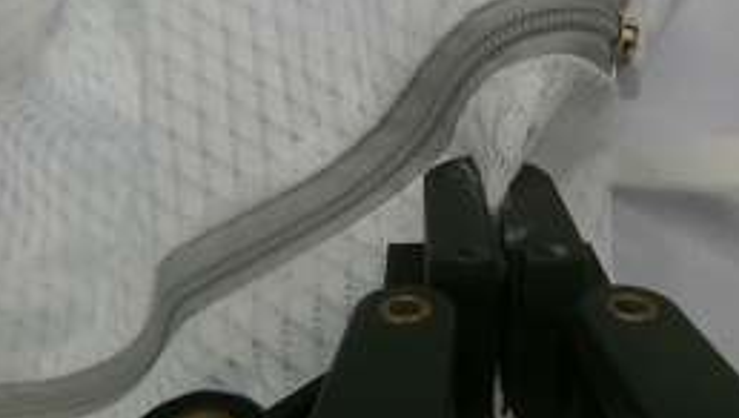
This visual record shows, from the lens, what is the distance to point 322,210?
0.142 m

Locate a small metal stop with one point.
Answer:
(625,35)

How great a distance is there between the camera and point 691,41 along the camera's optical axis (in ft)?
0.467

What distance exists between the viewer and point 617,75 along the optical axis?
0.454 feet

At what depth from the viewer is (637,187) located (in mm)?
130

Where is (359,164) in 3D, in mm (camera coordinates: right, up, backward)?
(-2, 10, -143)

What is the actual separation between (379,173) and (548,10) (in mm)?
50

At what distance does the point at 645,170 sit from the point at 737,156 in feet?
0.068

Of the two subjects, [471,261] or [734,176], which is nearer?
[471,261]

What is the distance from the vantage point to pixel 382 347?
0.066 m

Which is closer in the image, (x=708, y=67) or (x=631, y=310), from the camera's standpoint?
(x=631, y=310)

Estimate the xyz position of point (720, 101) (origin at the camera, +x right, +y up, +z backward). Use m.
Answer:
(0.081, 0.025, -0.135)

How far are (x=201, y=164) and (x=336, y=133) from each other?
0.037 m

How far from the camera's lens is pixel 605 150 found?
0.128m

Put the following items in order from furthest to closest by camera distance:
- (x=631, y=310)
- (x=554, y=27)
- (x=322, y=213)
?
(x=322, y=213)
(x=554, y=27)
(x=631, y=310)

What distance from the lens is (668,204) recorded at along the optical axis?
0.131 metres

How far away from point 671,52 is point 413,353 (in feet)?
0.383

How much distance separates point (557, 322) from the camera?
76 mm
